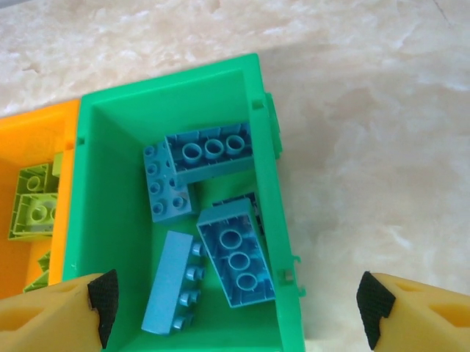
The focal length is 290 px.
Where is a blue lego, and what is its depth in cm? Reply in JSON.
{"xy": [203, 154], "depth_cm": 20.4}
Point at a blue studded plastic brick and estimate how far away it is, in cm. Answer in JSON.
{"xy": [175, 293], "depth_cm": 18.0}
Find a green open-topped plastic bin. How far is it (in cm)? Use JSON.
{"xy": [113, 234], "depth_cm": 18.3}
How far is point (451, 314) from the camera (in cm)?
7.0
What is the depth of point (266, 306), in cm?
19.4
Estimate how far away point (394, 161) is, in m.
0.20
